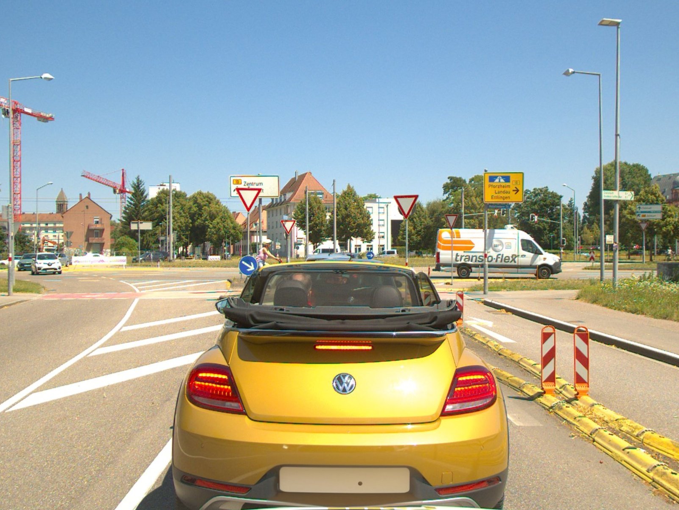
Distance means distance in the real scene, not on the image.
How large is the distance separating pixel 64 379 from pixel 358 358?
20.9 ft

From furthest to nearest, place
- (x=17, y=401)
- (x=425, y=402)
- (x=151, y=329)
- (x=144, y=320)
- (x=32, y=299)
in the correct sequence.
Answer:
(x=32, y=299)
(x=144, y=320)
(x=151, y=329)
(x=17, y=401)
(x=425, y=402)

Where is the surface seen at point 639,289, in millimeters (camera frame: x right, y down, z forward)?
(8546, 923, 19472)

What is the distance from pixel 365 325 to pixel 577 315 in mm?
13428

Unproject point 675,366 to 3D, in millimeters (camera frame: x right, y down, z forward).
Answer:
(4752, 1495, 9658)

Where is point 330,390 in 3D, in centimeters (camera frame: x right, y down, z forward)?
(-4, 61, 326)

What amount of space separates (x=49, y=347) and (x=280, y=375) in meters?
9.66

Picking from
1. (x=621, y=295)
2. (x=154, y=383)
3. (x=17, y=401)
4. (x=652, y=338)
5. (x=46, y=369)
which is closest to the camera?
(x=17, y=401)

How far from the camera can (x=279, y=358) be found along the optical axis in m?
3.40

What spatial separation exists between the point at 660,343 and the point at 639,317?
13.9 feet

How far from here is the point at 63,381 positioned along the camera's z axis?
8.60m

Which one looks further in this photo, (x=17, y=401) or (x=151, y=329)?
(x=151, y=329)

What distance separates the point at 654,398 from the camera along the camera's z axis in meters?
7.44

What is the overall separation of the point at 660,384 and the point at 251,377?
21.6ft

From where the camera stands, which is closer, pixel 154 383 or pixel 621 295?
pixel 154 383

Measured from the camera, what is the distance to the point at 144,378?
331 inches

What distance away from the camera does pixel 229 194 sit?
2482cm

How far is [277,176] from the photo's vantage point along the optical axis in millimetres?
25521

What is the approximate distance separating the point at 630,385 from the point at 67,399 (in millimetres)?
6451

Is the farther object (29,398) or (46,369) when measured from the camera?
(46,369)

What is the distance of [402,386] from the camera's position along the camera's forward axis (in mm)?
3283

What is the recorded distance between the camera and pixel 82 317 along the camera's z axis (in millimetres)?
17587

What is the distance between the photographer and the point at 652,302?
16.0 metres
